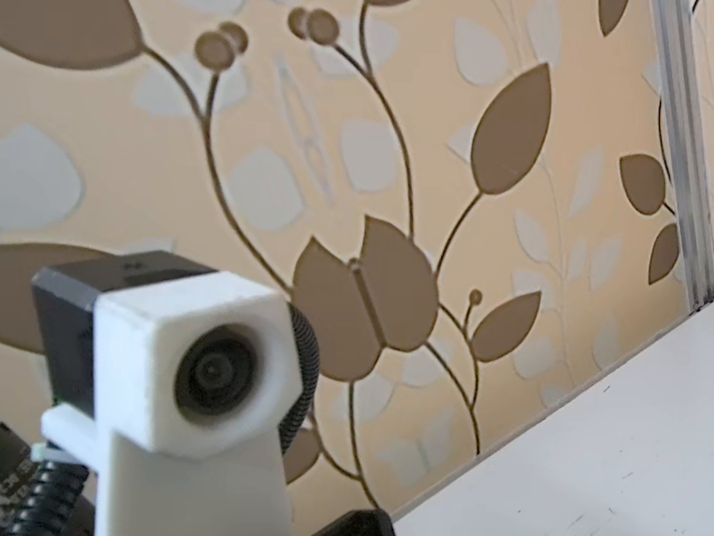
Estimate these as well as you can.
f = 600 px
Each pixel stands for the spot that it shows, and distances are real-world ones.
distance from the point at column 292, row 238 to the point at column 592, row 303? Best guess: 0.383 m.
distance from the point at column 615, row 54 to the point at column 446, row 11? Best guess: 0.232 m.
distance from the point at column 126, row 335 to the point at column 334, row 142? Best guess: 0.482 m.
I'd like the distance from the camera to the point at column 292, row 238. The depth is 0.596 m.
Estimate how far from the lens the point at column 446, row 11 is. Estimated at 0.623 m.
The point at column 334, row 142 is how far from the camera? Roughly 0.599 m from the viewpoint.
